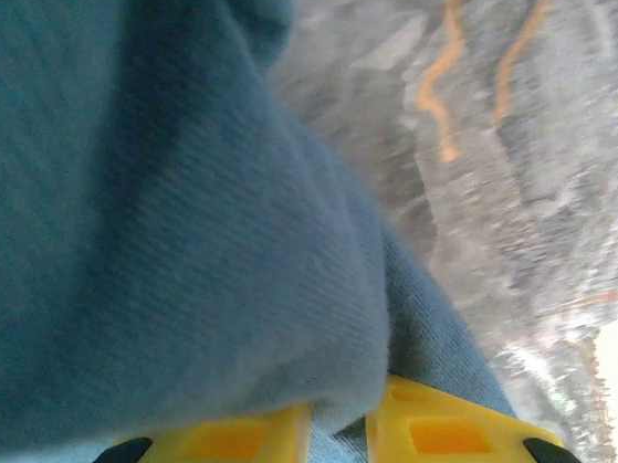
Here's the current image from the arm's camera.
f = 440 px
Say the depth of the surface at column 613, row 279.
3 in.

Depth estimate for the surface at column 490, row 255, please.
3 in.

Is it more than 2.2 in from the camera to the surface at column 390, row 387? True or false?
True.

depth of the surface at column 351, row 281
3 in.

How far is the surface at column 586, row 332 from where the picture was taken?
4 in.

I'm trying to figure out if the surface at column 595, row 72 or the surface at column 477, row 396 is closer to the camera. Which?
The surface at column 595, row 72.

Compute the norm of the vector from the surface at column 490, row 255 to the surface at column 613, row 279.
1 in.

